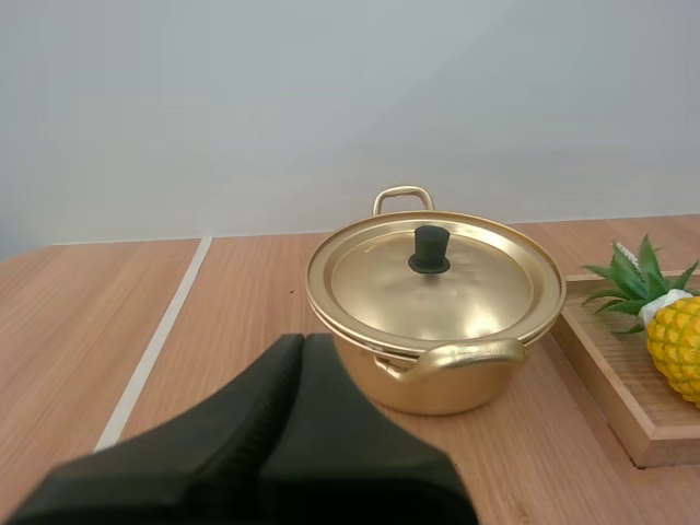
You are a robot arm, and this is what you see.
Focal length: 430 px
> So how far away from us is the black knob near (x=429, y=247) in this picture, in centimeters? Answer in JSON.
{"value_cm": 27.4}
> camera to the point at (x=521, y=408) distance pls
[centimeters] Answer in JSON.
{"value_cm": 27.9}
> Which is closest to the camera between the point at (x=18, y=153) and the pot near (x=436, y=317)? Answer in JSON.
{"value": "pot near (x=436, y=317)"}
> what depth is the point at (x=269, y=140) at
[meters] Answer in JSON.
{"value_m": 0.442}
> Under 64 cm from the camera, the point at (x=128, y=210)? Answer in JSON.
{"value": true}
